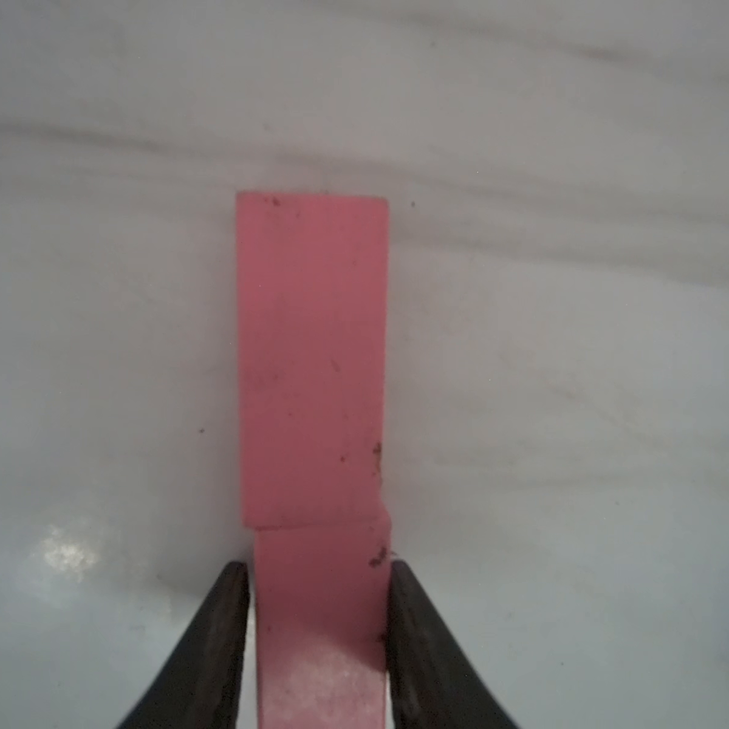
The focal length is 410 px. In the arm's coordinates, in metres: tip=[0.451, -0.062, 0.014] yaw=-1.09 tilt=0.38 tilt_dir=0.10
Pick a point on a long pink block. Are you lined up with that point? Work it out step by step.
Long pink block: pixel (311, 353)
Where the gripper would land: (318, 586)
Offset right in the picture ≈ -0.004 m
Offset up in the picture ≈ 0.053 m
Picture right, in the arm's axes = (cos(yaw), sin(yaw)) = (cos(-1.09), sin(-1.09)) = (0.462, -0.887)
Picture up, in the arm's axes = (-sin(yaw), cos(yaw)) = (0.887, 0.462)
Move = offset right * picture right + offset up * picture up = -0.004 * (0.462, -0.887) + 0.053 * (0.887, 0.462) = (0.045, 0.028) m
New position = tip + move = (0.451, -0.062) + (0.045, 0.028) = (0.496, -0.034) m
Length of the move = sqrt(0.045^2 + 0.028^2) = 0.053 m
Lined up (within 0.02 m)? 0.053 >= 0.02, so no
